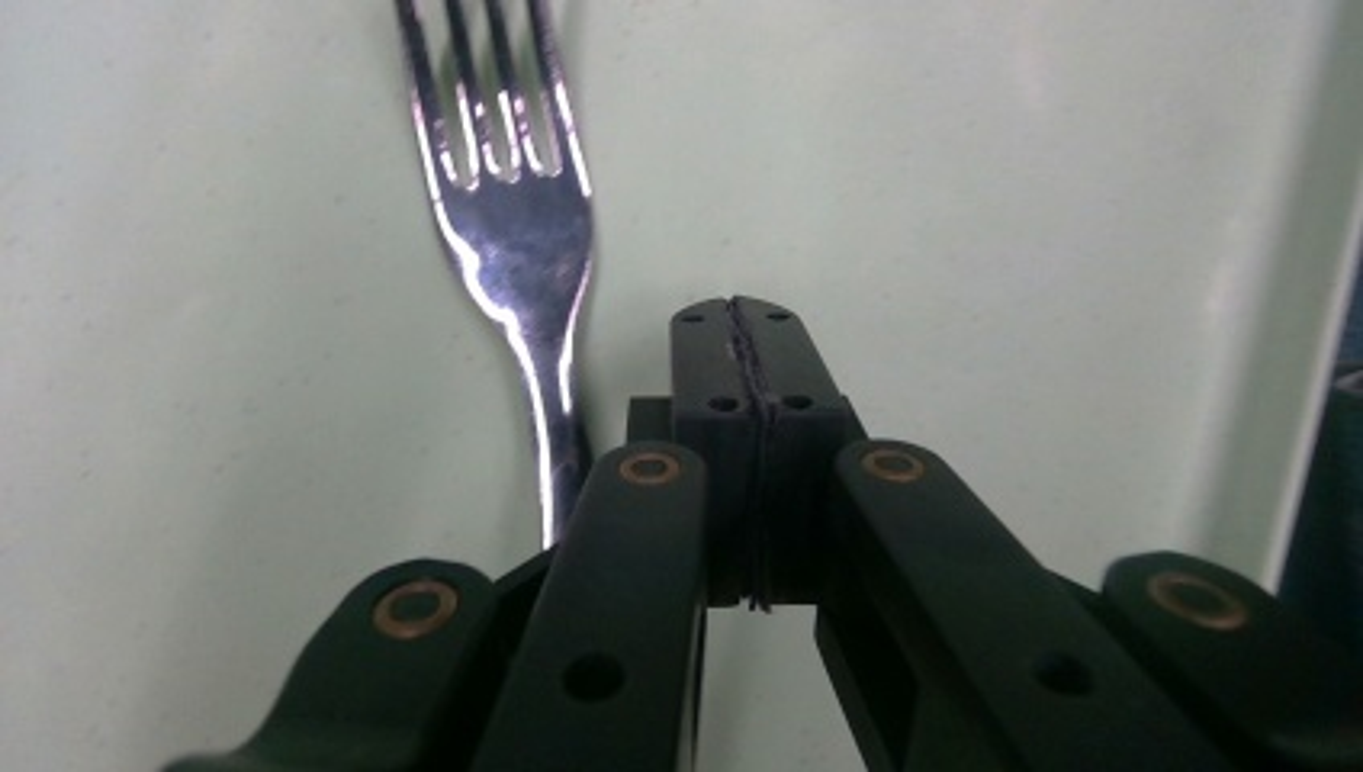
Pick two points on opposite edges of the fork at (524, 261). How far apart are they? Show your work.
Physical span ≈ 2.1 cm
Opposite edges: (461, 276), (590, 246)
Span in the image = √((590 - 461)² + (276 - 246)²) = 132 px
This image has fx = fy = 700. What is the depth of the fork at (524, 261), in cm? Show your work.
Distance from the camera = focal length · physical span / span in the image = 700 · 2.1 / 132 = 11.1 cm
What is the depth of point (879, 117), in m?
0.122
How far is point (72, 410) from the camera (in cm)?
9.9
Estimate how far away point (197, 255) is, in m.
0.102
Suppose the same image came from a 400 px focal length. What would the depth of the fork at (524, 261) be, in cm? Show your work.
Distance from the camera = focal length · physical span / span in the image = 400 · 2.1 / 132 = 6.4 cm
